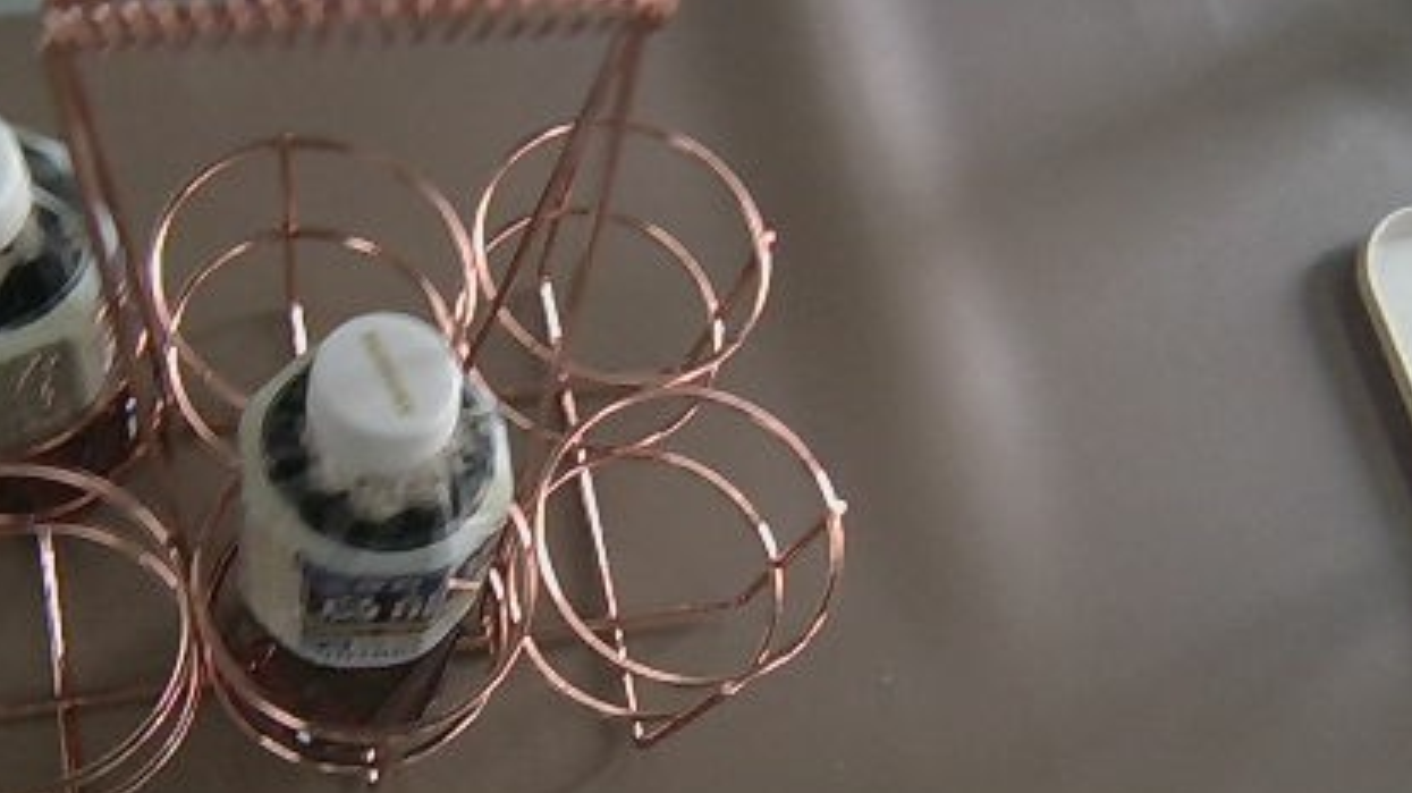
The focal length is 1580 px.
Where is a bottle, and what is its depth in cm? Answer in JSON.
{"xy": [375, 444], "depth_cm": 37.0}
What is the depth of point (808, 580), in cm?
61.0
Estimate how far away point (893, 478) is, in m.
0.633
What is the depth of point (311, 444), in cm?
37.7
